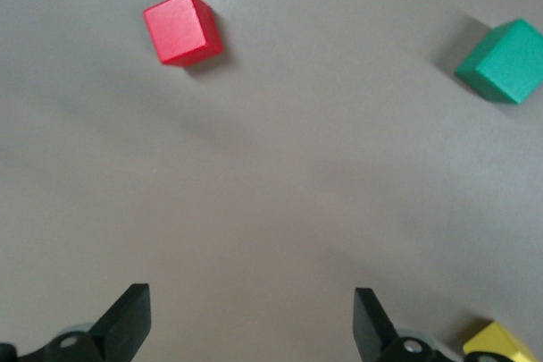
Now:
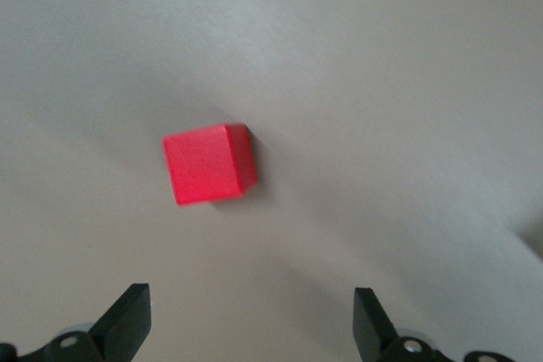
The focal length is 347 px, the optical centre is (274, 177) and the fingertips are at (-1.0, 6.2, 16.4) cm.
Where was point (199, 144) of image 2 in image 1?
[170, 10]
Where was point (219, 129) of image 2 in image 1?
out of view
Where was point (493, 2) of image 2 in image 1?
out of view
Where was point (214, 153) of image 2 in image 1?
[183, 15]
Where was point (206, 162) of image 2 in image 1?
[178, 24]
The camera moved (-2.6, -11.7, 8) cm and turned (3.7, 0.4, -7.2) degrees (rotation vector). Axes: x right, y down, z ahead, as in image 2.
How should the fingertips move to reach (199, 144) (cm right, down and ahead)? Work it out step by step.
In image 1: (170, 10)
Lens distortion: small
With the camera's turn undone = (170, 10) rotated by (-3.7, -0.4, 7.2) degrees = (190, 25)
Parallax in y = 25 - 144 = -119 px
Pixels from centre = 25 - 177 = -152 px
Depth = (focal length * move down - pixels from centre * move ahead) / parallax = (347 * (-11.7) - (-152) * 8) / (-119) = (-4059.9 - (-1216)) / (-119) = -2843.9 / (-119) = 23.9 cm
Right of the camera = (x - centre x) * depth / focal length = (199 - 274) * 23.9 / 347 = -5.2 cm
Down from the camera = (y - centre y) * depth / focal length = (144 - 177) * 23.9 / 347 = -2.3 cm
From the fingertips = (right, down, depth) - fingertips = (-5.2, -2.3, 23.9) - (-1.0, 6.2, 16.4) = (-4.2, -8.5, 7.5) cm
Would closing now pinch that exact spot? no
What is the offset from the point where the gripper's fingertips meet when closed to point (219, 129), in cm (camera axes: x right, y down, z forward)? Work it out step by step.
In image 1: out of view, so can't triangulate
Depth: about 23.2 cm
Right of the camera = (x - centre x) * depth / focal length = (219 - 274) * 23.2 / 347 = -3.7 cm
Down from the camera = (y - centre y) * depth / focal length = (129 - 177) * 23.2 / 347 = -3.2 cm
From the fingertips = (right, down, depth) - fingertips = (-3.7, -3.2, 23.2) - (-1.0, 6.2, 16.4) = (-2.7, -9.4, 6.8) cm
Would closing now pinch that exact spot? no
